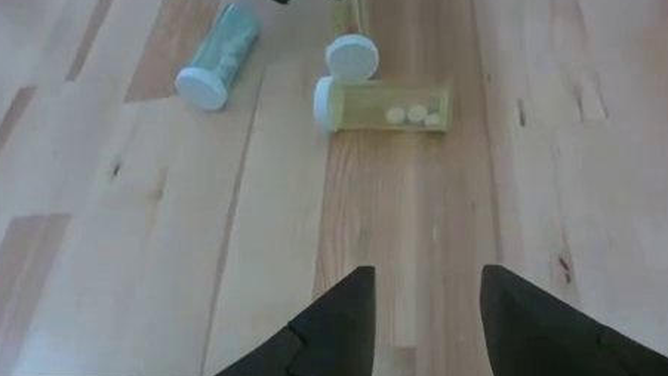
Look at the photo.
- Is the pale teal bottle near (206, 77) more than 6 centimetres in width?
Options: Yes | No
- No
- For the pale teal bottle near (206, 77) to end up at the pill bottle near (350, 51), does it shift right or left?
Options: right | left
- right
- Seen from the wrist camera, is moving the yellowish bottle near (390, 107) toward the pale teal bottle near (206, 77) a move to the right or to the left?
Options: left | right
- left
